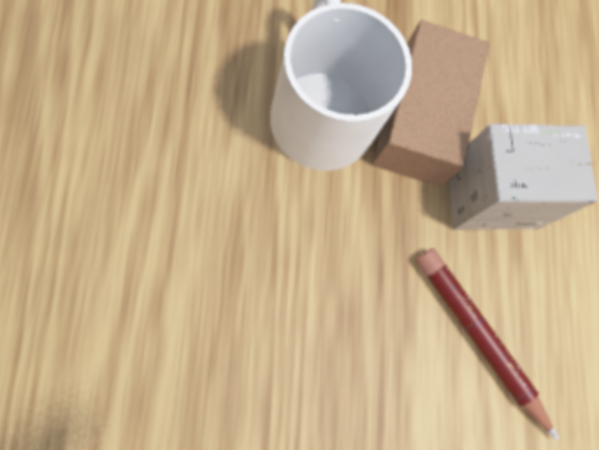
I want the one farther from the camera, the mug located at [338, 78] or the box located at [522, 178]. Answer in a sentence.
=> Of the mug located at [338, 78] and the box located at [522, 178], the one sitting further away is the mug.
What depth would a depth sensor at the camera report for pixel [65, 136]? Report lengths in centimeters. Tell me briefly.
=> The distance between the lens and pixel [65, 136] is 45.5 cm.
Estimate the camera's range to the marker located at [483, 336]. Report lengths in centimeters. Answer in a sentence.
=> Seen from the camera, the marker located at [483, 336] lies at a depth of 44.6 cm.
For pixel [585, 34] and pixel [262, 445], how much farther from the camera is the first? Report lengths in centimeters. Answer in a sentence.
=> Behind pixel [262, 445], at a greater camera distance, sits pixel [585, 34], by 10.8 cm.
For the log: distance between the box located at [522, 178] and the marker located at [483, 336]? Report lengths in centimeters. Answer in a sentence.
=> Going straight from the box located at [522, 178] to the marker located at [483, 336] covers 11.2 cm.
